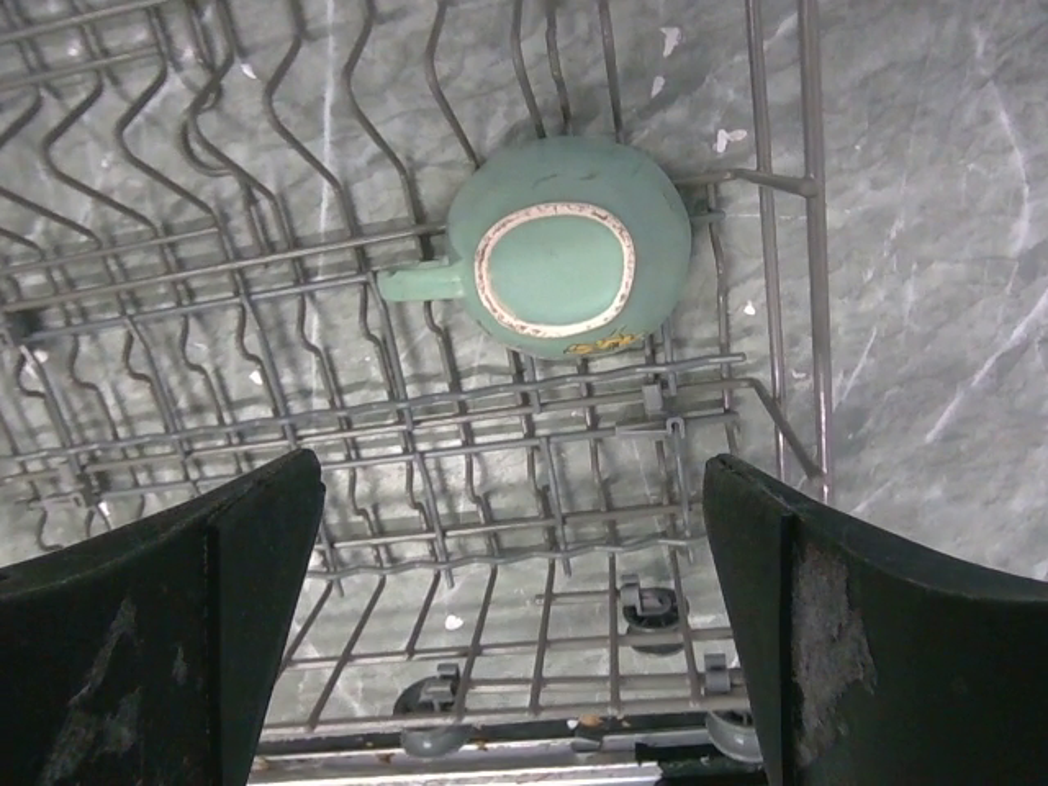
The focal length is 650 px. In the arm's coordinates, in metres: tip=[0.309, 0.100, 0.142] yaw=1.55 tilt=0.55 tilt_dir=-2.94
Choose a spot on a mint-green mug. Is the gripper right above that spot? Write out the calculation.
Mint-green mug: pixel (564, 271)
Going straight down, the gripper lands at: (558, 360)
Gap right in the image ≈ 0.003 m
Gap up in the image ≈ 0.033 m
Image right, in the arm's axes = (cos(yaw), sin(yaw)) = (cos(1.55), sin(1.55)) = (0.021, 1.000)
Image up, in the arm's axes = (-sin(yaw), cos(yaw)) = (-1.000, 0.021)
Move = gap right × image right + gap up × image up = 0.003 × (0.021, 1.000) + 0.033 × (-1.000, 0.021) = (-0.033, 0.004) m
Target = tip + move = (0.309, 0.100) + (-0.033, 0.004) = (0.276, 0.104) m
Distance to move = √((-0.033)² + 0.004²) = 0.033 m
Lined up (within 0.02 m)? 0.033 ≥ 0.02, so no
